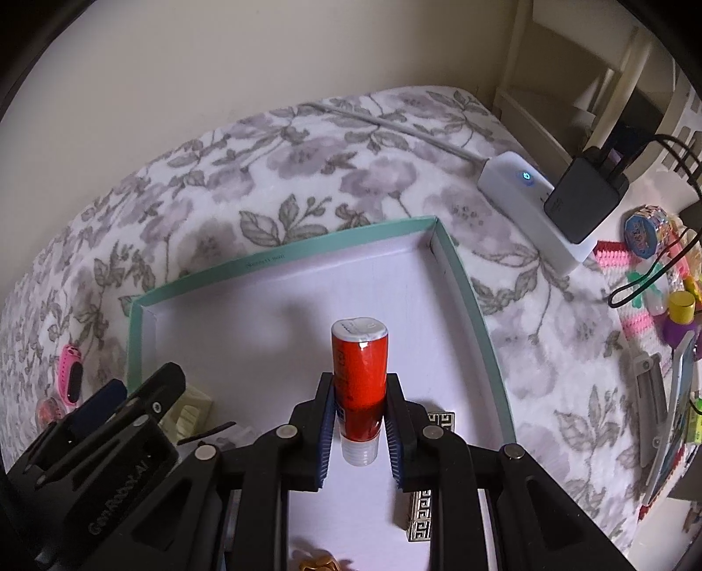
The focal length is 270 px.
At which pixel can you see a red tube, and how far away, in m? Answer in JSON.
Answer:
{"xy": [360, 374], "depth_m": 0.094}

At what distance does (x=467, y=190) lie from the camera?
0.679 feet

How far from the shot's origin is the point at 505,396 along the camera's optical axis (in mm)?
123

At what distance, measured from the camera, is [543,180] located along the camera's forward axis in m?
0.175

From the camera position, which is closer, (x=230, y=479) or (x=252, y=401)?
(x=230, y=479)

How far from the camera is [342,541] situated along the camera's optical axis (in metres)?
0.122

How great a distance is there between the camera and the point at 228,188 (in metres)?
0.221

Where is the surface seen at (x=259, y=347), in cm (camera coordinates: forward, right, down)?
(16.7, -6.3, 2.4)

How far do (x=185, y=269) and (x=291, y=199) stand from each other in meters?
0.108

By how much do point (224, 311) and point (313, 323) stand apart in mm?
67

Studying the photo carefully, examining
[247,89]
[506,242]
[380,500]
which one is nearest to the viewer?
[380,500]

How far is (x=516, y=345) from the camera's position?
0.530 feet

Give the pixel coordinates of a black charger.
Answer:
[582,202]

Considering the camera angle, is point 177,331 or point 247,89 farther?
point 247,89

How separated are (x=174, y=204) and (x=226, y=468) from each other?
0.270 meters

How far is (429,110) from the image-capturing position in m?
0.256

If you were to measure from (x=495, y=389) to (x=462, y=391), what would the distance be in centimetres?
2.4

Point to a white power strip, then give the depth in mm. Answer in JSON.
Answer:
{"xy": [530, 205], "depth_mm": 170}

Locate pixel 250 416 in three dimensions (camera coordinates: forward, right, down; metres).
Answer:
(0.153, -0.066, 0.068)

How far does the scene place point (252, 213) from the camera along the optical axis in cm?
20.8
